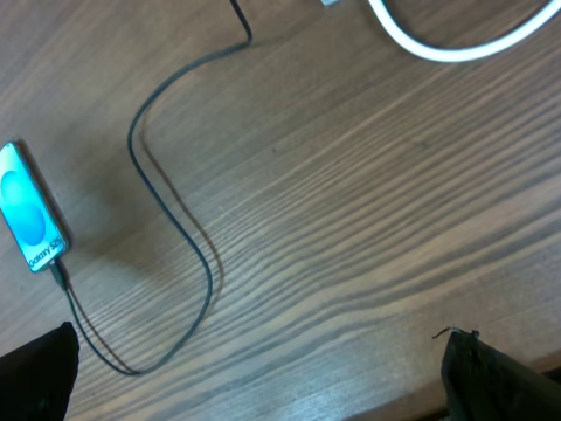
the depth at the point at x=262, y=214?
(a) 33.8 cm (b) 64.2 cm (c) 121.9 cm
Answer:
a
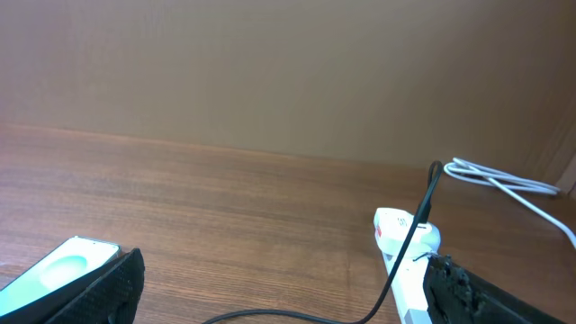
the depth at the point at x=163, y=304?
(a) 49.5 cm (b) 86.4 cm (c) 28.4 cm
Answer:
c
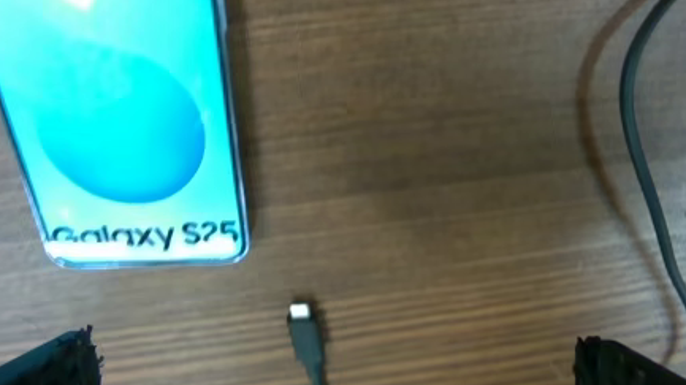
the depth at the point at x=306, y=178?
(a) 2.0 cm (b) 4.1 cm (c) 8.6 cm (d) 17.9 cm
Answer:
d
